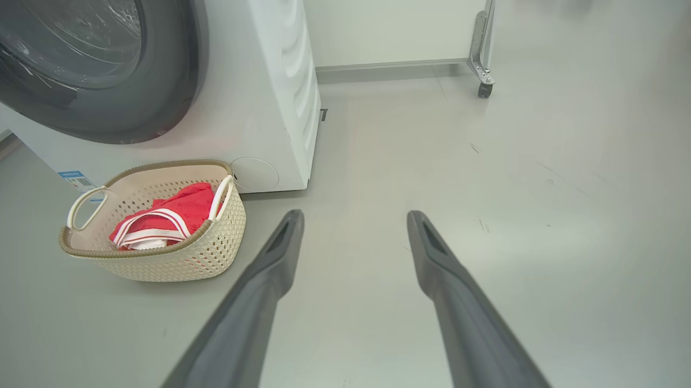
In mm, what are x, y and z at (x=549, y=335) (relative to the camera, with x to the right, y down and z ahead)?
(326, 193, 410)

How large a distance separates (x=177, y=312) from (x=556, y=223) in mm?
786

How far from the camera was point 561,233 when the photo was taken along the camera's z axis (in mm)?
529

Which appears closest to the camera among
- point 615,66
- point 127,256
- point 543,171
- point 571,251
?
point 127,256

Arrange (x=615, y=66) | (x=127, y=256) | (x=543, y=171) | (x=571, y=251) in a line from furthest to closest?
(x=615, y=66) → (x=543, y=171) → (x=571, y=251) → (x=127, y=256)

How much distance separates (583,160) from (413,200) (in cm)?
46.4

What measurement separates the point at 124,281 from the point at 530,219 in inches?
34.68

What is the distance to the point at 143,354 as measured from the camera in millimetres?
450

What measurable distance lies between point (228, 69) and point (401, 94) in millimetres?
709

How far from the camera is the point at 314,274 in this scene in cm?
52.4

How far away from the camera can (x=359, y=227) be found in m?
0.591

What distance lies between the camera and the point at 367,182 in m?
0.683

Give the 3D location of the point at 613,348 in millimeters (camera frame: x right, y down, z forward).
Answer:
(416, 207, 386)

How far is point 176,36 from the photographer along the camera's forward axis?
1.170ft

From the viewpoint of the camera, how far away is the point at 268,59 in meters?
0.423

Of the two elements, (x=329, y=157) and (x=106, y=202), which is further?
(x=329, y=157)

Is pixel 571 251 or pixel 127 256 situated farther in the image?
pixel 571 251

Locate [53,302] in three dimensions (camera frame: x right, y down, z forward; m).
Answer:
(-0.621, 0.186, 0.530)

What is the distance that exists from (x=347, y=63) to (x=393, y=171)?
56.8 centimetres

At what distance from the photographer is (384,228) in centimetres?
58.2

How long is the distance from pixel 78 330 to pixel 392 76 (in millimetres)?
1215

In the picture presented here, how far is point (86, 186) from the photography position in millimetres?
633
